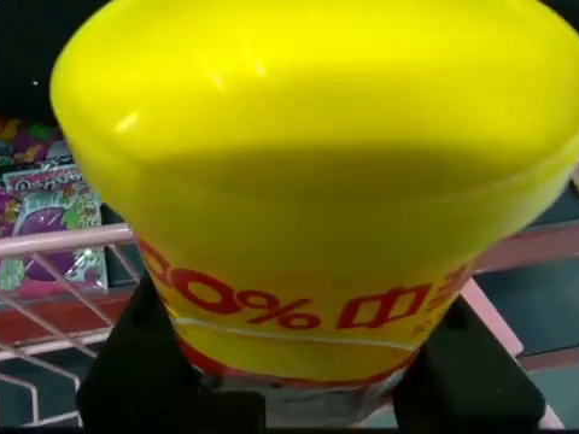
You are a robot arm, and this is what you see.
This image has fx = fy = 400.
What is the depth value of the spot at pixel (77, 19)? No need to be exact. Tell me briefly.
Answer: About 391 millimetres from the camera.
What is the depth value of the spot at pixel (50, 35)? No need to be exact. Tell me briefly.
Answer: About 398 millimetres from the camera.
What is the depth value of the spot at pixel (18, 118)? No need to be exact. Tell me briefly.
Answer: About 455 millimetres from the camera.
